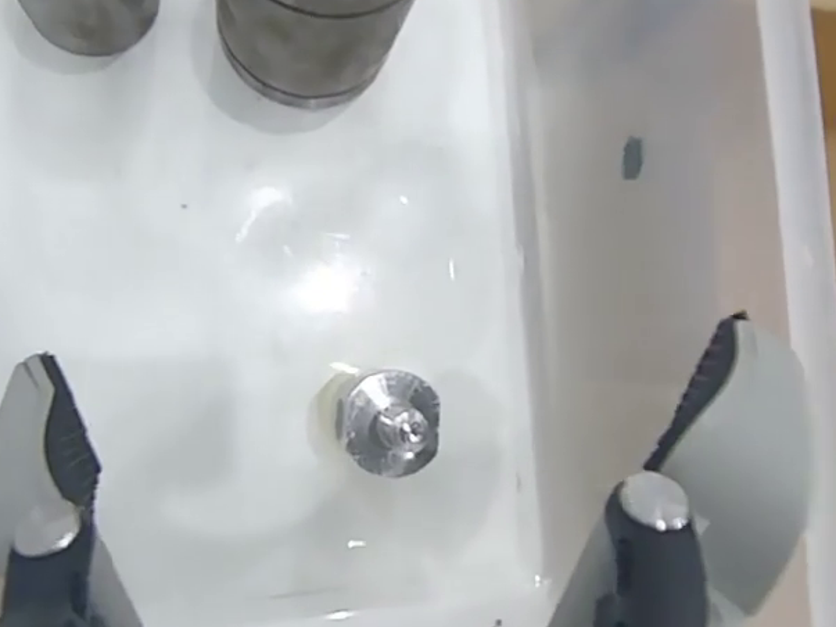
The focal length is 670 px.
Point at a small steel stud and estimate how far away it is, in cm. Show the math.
Position in the image: (390, 436)
Edge pixels: (381, 371), (395, 478)
Size in pixels = sqrt((395 - 381)^2 + (478 - 371)^2) = 108 px
True size: about 2.6 cm
Depth = focal length * true size / size in pixels = 670 * 2.6 / 108 = 16.1 cm
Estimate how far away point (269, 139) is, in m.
0.199
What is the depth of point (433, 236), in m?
0.206
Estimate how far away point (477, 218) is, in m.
0.209
